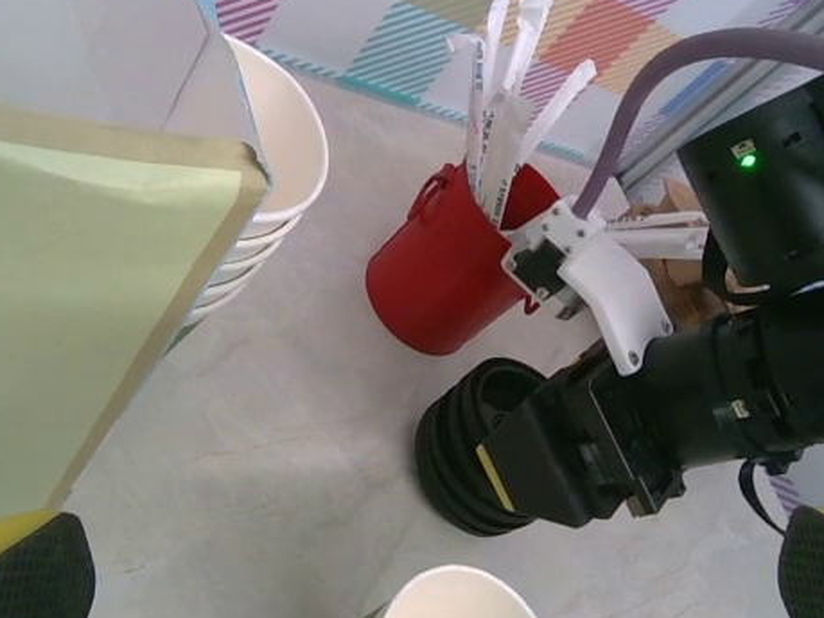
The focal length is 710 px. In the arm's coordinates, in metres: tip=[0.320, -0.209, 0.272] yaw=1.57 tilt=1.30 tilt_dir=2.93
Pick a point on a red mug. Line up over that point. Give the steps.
Red mug: at (449, 261)
Where the gripper would land: below the picture
Error right in the picture ≈ 0.137 m
Error up in the picture ≈ 0.272 m
Picture right, in the arm's axes = (cos(yaw), sin(yaw)) = (cos(1.57), sin(1.57)) = (0.001, 1.000)
Picture up, in the arm's axes = (-sin(yaw), cos(yaw)) = (-1.000, 0.001)
Move = error right · picture right + error up · picture up = 0.137 · (0.001, 1.000) + 0.272 · (-1.000, 0.001) = (-0.272, 0.137) m
Goal = tip + move = (0.320, -0.209) + (-0.272, 0.137) = (0.048, -0.072) m
Distance to move = √((-0.272)² + 0.137²) = 0.305 m
Lined up before the move (within 0.02 m)? 0.305 ≥ 0.02, so no
